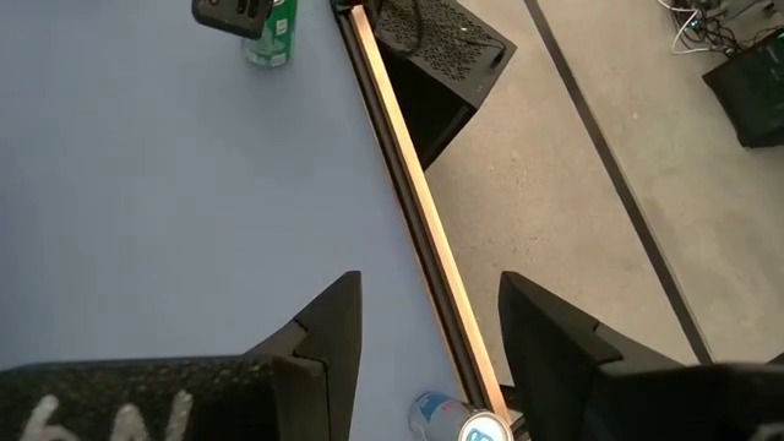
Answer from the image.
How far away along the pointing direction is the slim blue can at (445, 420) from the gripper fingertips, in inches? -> 7.4 in more.
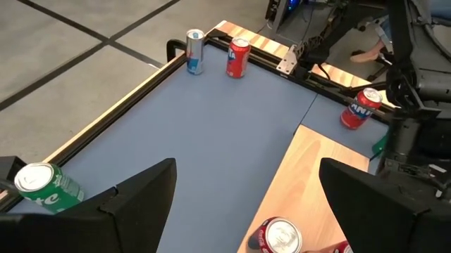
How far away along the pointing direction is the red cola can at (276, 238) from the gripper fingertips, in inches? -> 6.2 in more.
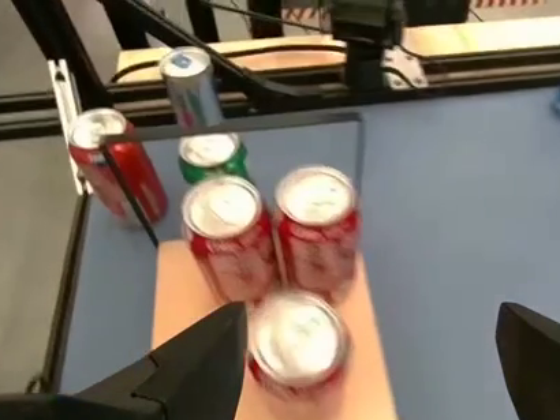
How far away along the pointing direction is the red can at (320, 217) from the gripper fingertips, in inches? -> 7.9 in more.
